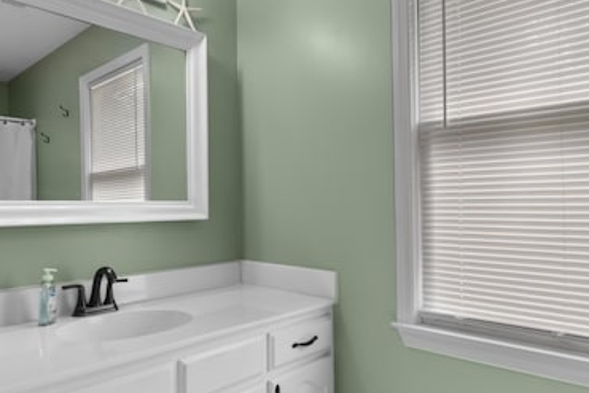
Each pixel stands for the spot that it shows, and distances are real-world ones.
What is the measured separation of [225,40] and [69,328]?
1490mm

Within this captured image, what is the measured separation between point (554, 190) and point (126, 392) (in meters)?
1.36

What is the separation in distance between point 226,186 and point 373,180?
758 millimetres

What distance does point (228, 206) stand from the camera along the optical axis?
2239mm

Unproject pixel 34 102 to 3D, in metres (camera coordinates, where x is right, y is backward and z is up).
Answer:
(-0.91, -1.55, 0.33)

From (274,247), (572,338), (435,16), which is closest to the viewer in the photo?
(572,338)

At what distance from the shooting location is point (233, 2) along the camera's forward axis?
7.51 ft

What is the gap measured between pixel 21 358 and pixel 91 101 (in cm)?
97

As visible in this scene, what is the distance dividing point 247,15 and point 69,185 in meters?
1.21

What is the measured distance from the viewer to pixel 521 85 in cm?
152

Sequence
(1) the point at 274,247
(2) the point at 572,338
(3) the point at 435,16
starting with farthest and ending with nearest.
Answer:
1. (1) the point at 274,247
2. (3) the point at 435,16
3. (2) the point at 572,338

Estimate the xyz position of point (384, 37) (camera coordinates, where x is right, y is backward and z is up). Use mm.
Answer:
(331, -1791, 600)

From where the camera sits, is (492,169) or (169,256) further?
(169,256)

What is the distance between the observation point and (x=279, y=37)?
2.13 metres

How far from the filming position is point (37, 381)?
100 cm

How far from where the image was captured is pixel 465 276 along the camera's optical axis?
162 centimetres

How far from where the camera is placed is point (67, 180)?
162 cm

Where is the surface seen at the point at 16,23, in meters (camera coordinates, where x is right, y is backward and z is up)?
(-0.95, -1.51, 0.59)

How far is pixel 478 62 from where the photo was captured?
160 centimetres

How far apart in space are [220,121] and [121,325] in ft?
3.45

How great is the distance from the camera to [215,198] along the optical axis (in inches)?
85.6

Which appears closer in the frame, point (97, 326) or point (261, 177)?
point (97, 326)

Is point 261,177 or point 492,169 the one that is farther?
point 261,177
